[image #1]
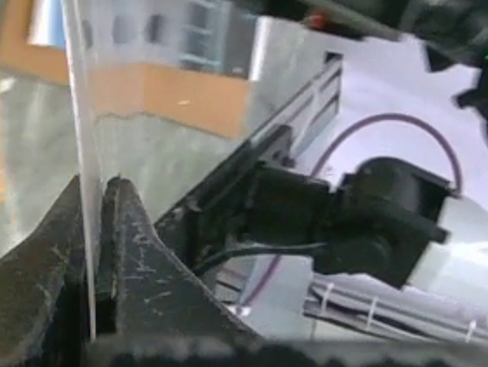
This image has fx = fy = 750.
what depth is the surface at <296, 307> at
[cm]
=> 90.4cm
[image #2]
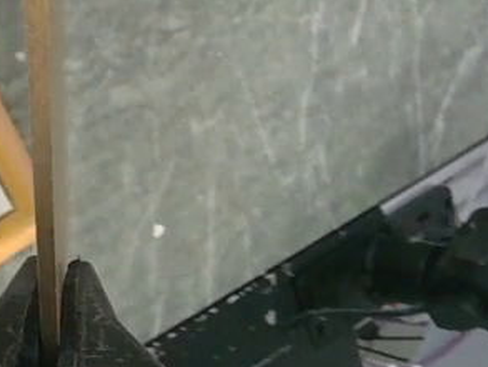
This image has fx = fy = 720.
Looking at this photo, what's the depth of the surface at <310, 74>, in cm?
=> 61.2cm
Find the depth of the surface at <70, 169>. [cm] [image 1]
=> 37.1cm
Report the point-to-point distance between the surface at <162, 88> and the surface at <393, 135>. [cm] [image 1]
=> 47.9cm
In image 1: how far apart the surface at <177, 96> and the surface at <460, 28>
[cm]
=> 16.8cm
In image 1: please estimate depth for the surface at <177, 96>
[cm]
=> 46.5cm
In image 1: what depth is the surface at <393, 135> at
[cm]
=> 87.0cm
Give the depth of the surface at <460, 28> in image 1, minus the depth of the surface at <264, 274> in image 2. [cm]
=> -19.6cm
